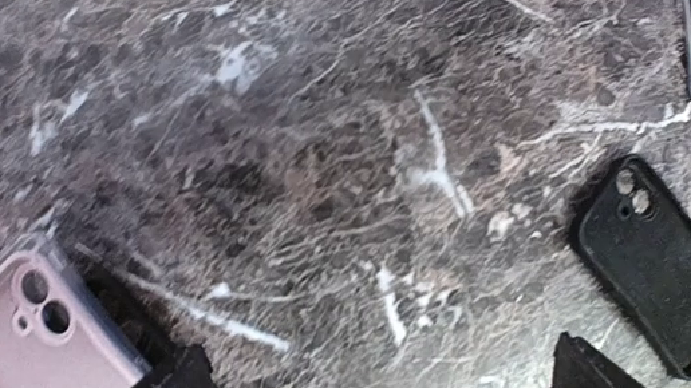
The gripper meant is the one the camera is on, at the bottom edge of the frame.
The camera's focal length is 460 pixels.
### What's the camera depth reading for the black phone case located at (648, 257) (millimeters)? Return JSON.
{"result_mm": 240}

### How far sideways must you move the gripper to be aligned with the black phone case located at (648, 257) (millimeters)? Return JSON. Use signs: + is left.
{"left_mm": -167}

